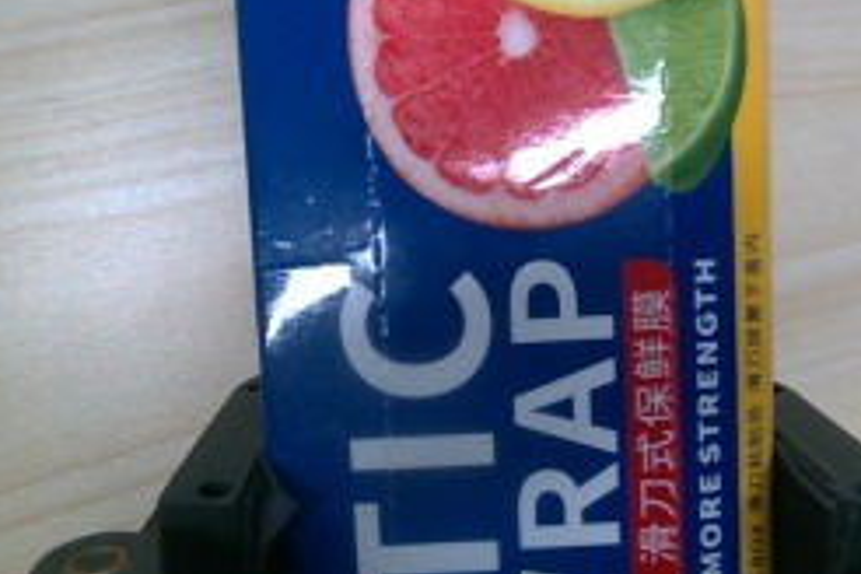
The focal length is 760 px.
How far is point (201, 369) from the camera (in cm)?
12.3
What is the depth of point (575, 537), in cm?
7.6
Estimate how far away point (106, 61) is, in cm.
11.8
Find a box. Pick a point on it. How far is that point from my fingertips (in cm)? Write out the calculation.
Where the fingertips would meet: pixel (495, 425), depth ≈ 11.4 cm
Box: pixel (509, 204), depth ≈ 7.4 cm
Forward = object depth - fingertip depth = 7.4 - 11.4 = -4.0 cm
Right of the fingertips ≈ -0.2 cm
Down from the fingertips ≈ -2.4 cm
Distance = √(forward² + right² + down²) = √((-4.0)² + (-0.2)² + (-2.4)²) = 4.7 cm
